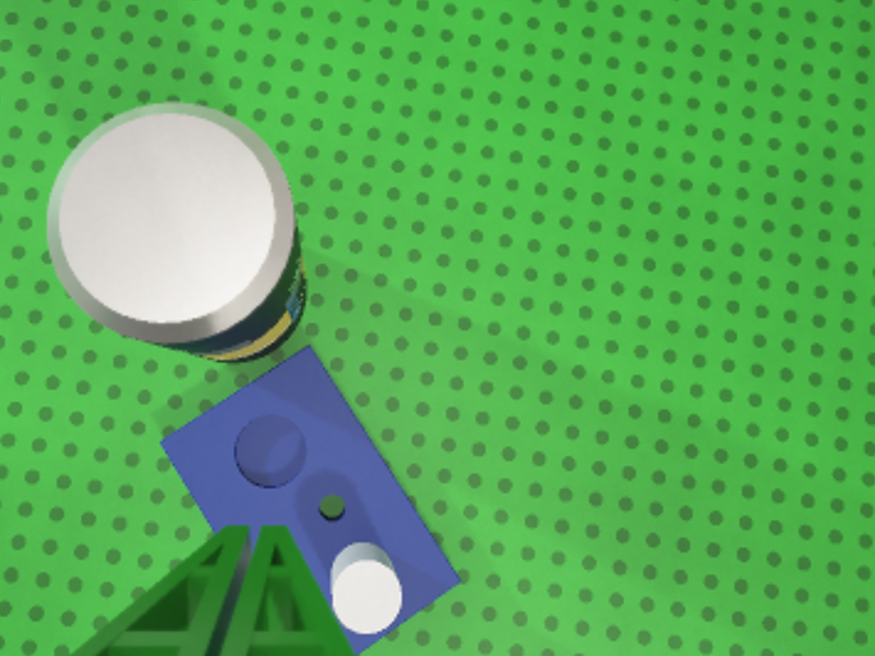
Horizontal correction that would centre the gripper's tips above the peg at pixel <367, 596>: 42 millimetres
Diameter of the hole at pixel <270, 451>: 25 millimetres
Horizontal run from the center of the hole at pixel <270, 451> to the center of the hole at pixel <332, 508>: 29 millimetres
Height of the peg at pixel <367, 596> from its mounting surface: 30 millimetres
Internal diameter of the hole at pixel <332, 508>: 9 millimetres
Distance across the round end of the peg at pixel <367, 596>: 21 millimetres
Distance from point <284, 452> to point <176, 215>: 141 millimetres
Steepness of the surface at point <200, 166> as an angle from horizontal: 0°
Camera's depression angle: 81°
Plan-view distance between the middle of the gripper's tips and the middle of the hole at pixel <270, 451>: 10 millimetres
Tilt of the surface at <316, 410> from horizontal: 0°
